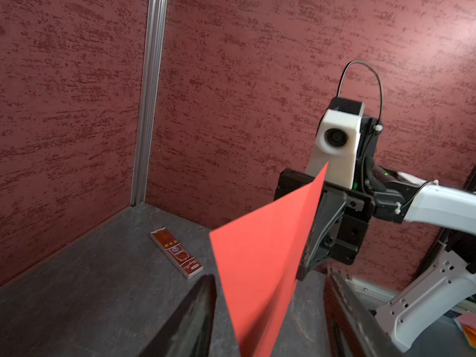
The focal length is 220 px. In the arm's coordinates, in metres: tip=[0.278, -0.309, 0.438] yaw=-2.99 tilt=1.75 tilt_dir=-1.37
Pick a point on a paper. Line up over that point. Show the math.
Paper: at (251, 250)
Where the gripper would land: (270, 283)
Gap right in the picture ≈ -0.013 m
Gap up in the picture ≈ -0.015 m, ignoring height (the point only appears above the landing spot because of the viewpoint)
Picture right, in the arm's axes = (cos(yaw), sin(yaw)) = (cos(-2.99), sin(-2.99)) = (-0.989, -0.151)
Picture up, in the arm's axes = (-sin(yaw), cos(yaw)) = (0.151, -0.989)
Move = gap right × picture right + gap up × picture up = -0.013 × (-0.989, -0.151) + (-0.015) × (0.151, -0.989) = (0.011, 0.017) m
Target = tip + move = (0.278, -0.309) + (0.011, 0.017) = (0.289, -0.292) m
Distance to move = √(0.011² + 0.017²) = 0.02025 m
Lined up already (within 0.02 m)? 0.02025 ≥ 0.02, so no
